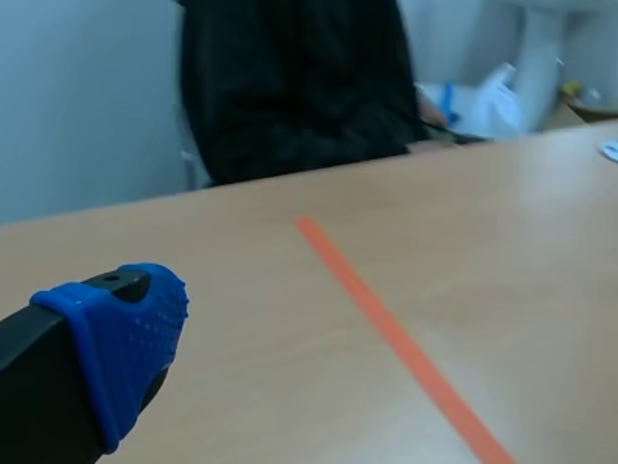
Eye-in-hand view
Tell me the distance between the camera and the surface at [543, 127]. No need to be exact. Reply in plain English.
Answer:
Around 212 cm.
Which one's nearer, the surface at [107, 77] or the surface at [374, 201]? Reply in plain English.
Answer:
The surface at [374, 201] is closer.
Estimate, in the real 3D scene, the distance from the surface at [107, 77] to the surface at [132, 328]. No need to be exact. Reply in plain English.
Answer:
I get 103 cm.
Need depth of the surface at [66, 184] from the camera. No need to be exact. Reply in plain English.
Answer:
Roughly 110 cm.
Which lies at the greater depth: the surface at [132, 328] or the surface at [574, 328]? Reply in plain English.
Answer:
the surface at [574, 328]
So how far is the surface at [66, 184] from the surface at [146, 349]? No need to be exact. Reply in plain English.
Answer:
Close to 107 cm.
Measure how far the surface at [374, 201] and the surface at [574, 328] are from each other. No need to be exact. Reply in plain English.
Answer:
They're about 25 cm apart.
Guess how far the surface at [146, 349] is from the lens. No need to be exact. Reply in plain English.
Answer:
10 cm, roughly.
